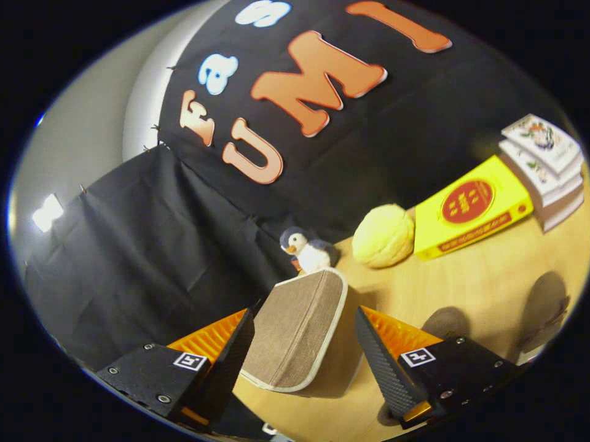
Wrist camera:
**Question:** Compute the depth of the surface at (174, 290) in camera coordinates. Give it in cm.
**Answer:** I'd estimate 78.0 cm.

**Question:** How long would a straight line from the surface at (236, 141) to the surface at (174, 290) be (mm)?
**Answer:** It comes to 825 mm.

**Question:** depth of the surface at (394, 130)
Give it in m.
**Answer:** Depth: 0.461 m.

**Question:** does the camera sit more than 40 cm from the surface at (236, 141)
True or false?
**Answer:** True.

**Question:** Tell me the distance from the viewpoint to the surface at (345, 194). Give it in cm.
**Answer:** It's 71.9 cm away.

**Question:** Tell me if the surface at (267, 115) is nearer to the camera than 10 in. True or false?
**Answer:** False.

